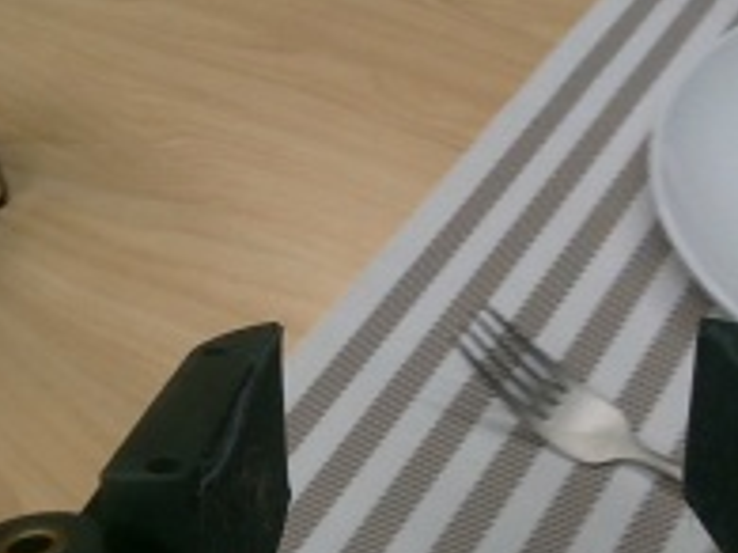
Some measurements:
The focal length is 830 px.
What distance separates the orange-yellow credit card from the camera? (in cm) Not in view
